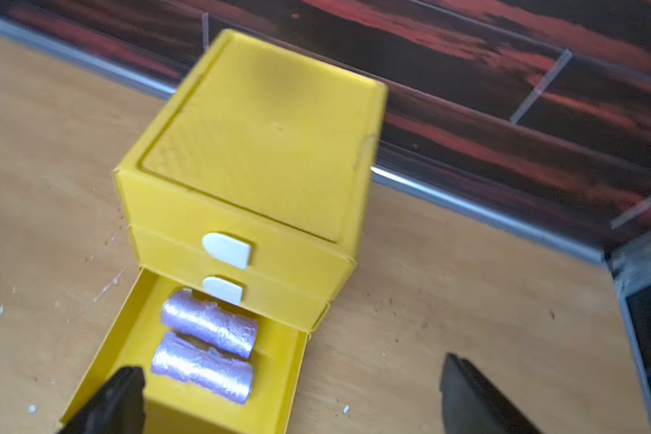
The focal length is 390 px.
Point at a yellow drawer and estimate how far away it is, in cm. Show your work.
Position in the image: (258, 144)
Opposite edges: (128, 224), (334, 299)
Span in the image = √((334 - 128)² + (299 - 224)²) = 219 px
Physical span ≈ 18.6 cm
Distance = focal length · physical span / span in the image = 390 · 18.6 / 219 = 33.1 cm
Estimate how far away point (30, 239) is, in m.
0.472
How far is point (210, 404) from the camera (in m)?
0.398
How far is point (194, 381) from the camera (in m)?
0.381
